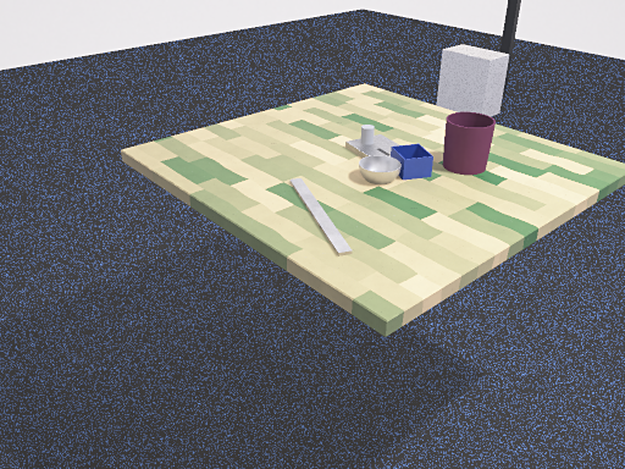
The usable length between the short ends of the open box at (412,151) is 3 inches.
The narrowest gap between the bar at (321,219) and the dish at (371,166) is 4 inches.
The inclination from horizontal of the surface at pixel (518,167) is 0 degrees.
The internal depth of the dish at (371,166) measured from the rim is 1 inch.
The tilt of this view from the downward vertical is 59 degrees.
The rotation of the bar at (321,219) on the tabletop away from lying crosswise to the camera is 72 degrees.
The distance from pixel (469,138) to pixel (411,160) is 5 inches.
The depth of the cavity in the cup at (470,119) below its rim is 4 inches.
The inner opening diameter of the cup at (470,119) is 4 inches.
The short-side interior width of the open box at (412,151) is 2 inches.
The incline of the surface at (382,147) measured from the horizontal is 1 degree.
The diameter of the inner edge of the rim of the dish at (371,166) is 3 inches.
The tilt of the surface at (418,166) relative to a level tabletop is 90 degrees.
